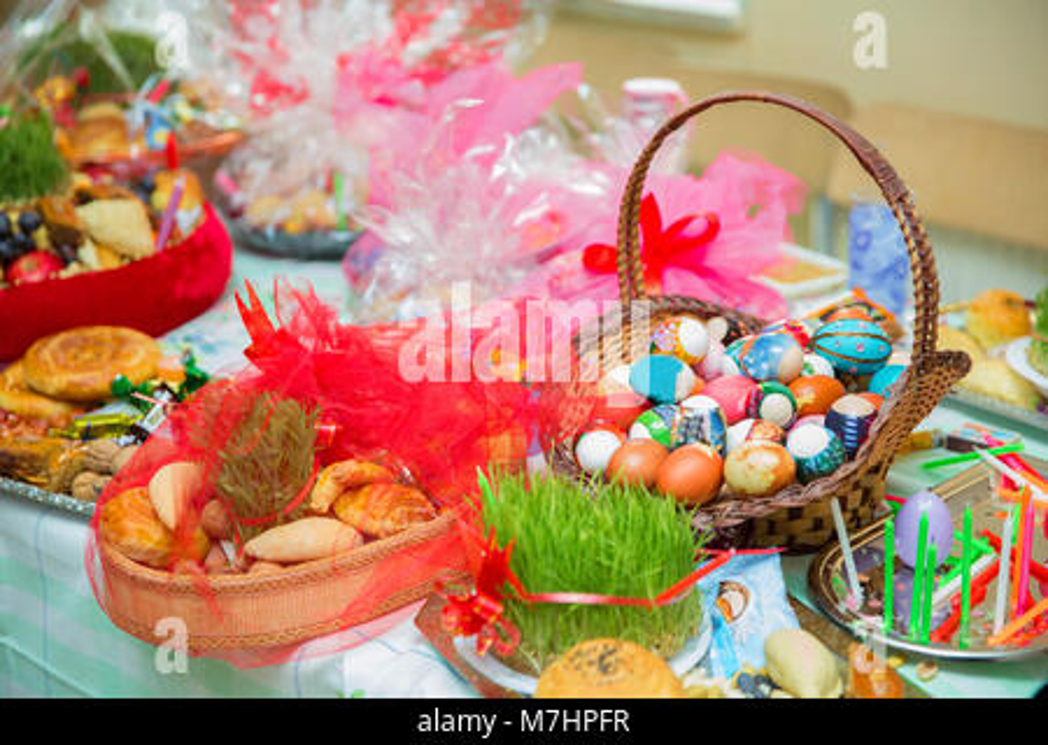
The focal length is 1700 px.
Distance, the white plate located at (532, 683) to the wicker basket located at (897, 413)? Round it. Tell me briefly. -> Estimated: 0.4 m.
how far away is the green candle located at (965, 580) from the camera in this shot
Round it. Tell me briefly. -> Roughly 1.2 m from the viewpoint.
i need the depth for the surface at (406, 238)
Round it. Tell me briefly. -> 1.8 m or so.
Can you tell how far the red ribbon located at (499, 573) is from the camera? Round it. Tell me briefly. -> 1.2 m, roughly.
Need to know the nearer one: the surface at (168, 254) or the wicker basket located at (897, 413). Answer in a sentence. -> I'd say the wicker basket located at (897, 413).
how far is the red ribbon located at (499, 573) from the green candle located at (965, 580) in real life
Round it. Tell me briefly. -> Straight line: 0.3 m.
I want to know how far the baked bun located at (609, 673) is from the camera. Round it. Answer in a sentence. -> I'd estimate 1.1 m.
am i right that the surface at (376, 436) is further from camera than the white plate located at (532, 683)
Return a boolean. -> true
